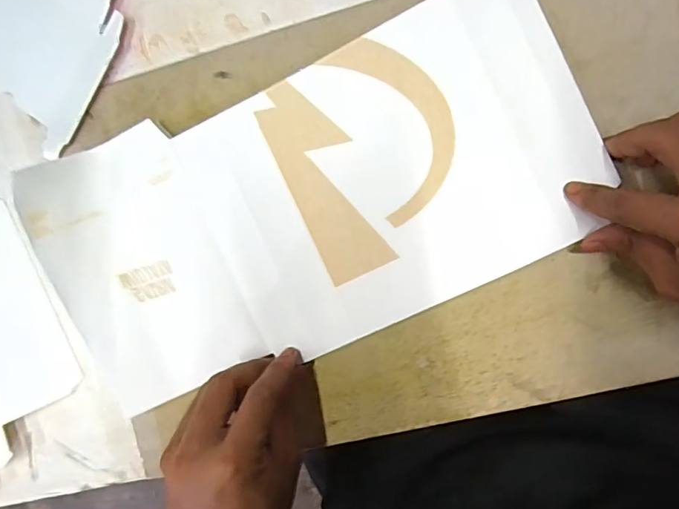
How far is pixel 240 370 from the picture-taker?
31.7cm

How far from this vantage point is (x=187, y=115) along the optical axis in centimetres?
35.6

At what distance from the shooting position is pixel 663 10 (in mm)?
288

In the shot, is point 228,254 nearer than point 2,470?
Yes

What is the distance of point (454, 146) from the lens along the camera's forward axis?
1.000 feet

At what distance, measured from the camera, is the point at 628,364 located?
0.30 metres

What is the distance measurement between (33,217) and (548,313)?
0.34m

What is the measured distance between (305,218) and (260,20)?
14.1 cm

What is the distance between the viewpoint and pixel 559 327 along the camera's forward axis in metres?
0.31

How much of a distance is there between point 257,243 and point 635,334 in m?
0.26

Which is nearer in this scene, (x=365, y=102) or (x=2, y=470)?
(x=365, y=102)

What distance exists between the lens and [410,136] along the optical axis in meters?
0.31

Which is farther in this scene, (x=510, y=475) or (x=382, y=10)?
(x=510, y=475)

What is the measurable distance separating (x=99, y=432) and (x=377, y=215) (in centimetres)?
27.9

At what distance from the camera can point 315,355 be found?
0.34 metres

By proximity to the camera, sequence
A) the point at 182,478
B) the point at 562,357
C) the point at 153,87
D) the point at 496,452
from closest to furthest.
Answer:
the point at 182,478 < the point at 562,357 < the point at 153,87 < the point at 496,452

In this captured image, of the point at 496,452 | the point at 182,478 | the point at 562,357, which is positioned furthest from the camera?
the point at 496,452

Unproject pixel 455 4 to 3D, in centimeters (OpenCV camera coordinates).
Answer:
(7.3, -15.6, 30.2)

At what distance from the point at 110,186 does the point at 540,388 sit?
0.33 meters

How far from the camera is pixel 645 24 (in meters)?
0.29

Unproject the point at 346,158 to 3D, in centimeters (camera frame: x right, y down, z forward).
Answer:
(0.6, -6.3, 32.4)

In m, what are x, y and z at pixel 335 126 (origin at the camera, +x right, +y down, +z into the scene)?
(-0.002, -0.084, 0.324)

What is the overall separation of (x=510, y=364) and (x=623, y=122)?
172mm
